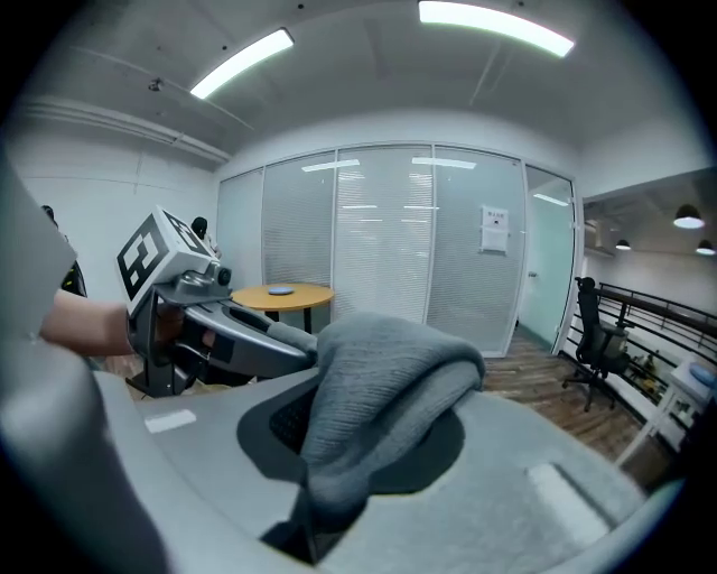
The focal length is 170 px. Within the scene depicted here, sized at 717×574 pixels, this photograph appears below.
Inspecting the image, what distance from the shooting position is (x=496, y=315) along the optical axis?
5.154 feet

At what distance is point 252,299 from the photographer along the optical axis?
1.251 m

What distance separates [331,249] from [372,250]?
47.7 centimetres

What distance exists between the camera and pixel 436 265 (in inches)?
65.13

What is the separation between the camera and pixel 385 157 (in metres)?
1.583

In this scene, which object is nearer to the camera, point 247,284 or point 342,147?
point 342,147

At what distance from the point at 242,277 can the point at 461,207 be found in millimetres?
3007

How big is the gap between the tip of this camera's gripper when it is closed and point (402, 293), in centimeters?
175.8

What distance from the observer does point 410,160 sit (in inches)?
60.25

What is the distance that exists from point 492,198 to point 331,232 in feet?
5.969

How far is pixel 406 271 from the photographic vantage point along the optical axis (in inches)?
68.58

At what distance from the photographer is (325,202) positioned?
1827mm

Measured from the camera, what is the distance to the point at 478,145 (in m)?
1.301

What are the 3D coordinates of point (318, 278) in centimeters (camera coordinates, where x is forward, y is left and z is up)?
(199.9, 44.2, 6.7)

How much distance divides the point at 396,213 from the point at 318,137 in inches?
55.94

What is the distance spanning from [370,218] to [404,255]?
542 mm

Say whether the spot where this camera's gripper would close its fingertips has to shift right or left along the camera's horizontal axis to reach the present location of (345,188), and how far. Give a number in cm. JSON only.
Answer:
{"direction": "left", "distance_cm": 10.4}

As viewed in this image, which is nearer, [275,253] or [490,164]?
[490,164]

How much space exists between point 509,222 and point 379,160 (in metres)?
1.563

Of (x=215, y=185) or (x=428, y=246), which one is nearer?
(x=428, y=246)

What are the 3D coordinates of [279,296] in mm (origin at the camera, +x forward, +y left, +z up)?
(1406, 666, -109)

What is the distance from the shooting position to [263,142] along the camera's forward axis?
189.2 cm

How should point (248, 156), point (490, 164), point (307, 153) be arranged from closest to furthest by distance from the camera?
1. point (490, 164)
2. point (307, 153)
3. point (248, 156)

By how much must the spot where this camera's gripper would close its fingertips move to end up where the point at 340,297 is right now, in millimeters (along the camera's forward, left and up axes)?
(1864, 176, -106)

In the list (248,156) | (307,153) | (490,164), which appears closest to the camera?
(490,164)

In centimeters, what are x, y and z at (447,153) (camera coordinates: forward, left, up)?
(141.7, -98.9, 141.1)

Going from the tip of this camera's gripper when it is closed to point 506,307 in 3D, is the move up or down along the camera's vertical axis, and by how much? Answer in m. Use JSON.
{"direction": "down", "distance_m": 0.214}
